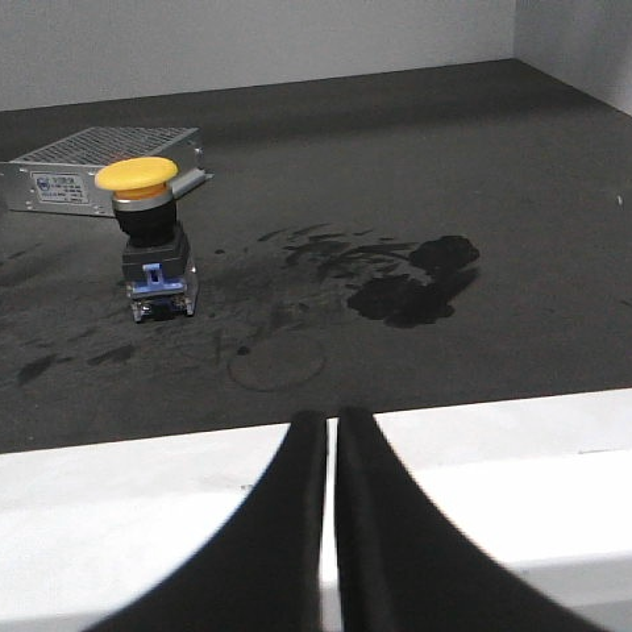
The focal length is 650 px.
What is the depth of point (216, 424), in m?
0.26
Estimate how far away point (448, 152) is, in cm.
54.4
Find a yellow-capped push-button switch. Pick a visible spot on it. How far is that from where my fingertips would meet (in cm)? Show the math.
Where the fingertips would meet: at (329, 458), depth ≈ 12.0 cm
Yellow-capped push-button switch: at (136, 178), depth ≈ 30.3 cm
Forward = object depth - fingertip depth = 30.3 - 12.0 = 18.3 cm
Right of the fingertips ≈ -8.9 cm
Down from the fingertips ≈ -8.4 cm
Distance = √(forward² + right² + down²) = √(18.3² + (-8.9)² + (-8.4)²) = 22.0 cm
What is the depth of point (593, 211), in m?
0.41
